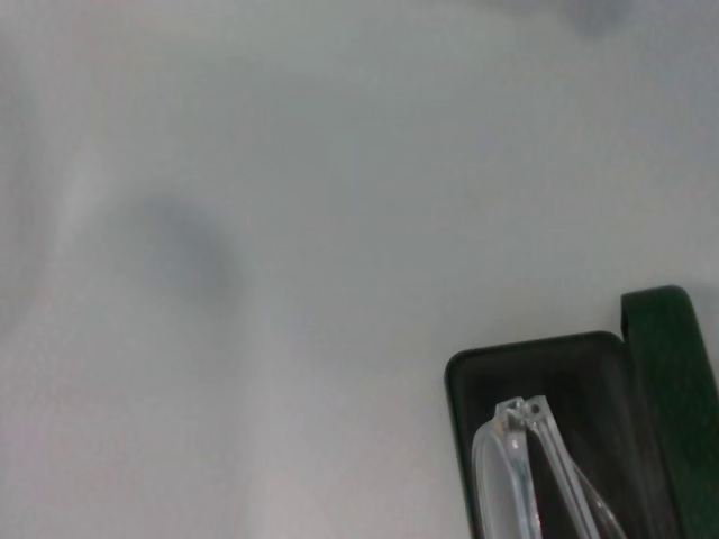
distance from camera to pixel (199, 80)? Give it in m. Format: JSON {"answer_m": 0.302}
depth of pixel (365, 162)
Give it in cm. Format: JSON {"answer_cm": 28.6}
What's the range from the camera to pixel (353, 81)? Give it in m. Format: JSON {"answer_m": 0.297}
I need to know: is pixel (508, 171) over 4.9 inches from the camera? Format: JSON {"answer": true}
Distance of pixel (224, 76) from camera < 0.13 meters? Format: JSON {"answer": false}
